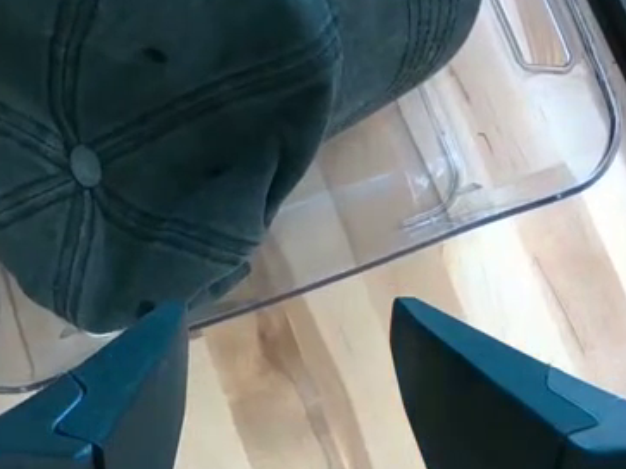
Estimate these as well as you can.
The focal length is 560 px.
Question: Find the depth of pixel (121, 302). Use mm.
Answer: 231

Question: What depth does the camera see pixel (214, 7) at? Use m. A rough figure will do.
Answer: 0.19

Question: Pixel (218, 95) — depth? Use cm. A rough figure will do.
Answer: 22

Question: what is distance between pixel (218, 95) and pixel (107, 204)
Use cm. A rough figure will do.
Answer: 6

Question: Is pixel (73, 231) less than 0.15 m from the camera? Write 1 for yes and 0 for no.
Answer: 0

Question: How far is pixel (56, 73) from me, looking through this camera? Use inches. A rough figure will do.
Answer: 8

